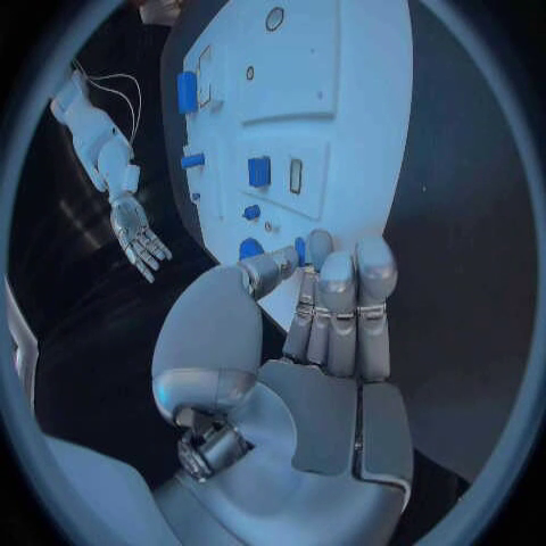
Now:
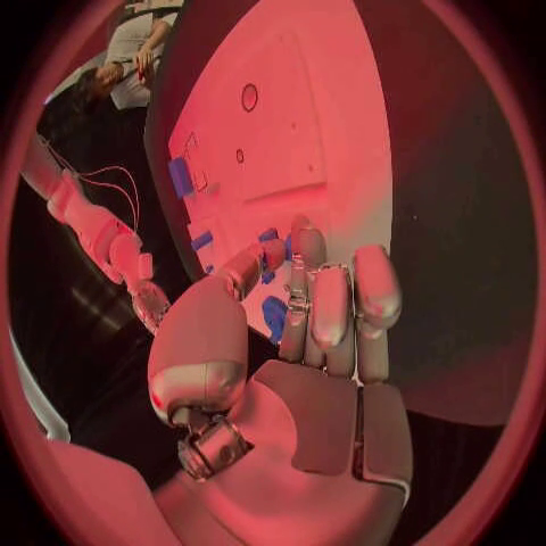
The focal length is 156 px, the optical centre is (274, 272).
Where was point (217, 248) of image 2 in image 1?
[207, 171]
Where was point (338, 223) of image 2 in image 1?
[337, 164]
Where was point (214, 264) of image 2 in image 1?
[201, 192]
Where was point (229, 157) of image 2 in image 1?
[239, 74]
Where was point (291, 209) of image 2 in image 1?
[290, 137]
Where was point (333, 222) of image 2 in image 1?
[333, 162]
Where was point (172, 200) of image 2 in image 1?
[174, 118]
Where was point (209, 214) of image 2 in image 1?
[207, 134]
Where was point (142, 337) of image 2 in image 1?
[120, 258]
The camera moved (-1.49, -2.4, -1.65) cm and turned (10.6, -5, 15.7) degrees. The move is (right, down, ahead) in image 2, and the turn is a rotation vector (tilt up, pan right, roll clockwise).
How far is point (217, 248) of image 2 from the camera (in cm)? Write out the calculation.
Match in image 1: (207, 171)
Lens distortion: too large to triangulate
Estimated depth ≈ 27.6 cm
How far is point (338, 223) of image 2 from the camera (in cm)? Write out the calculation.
Match in image 1: (337, 164)
Lens distortion: too large to triangulate
Estimated depth ≈ 12.6 cm
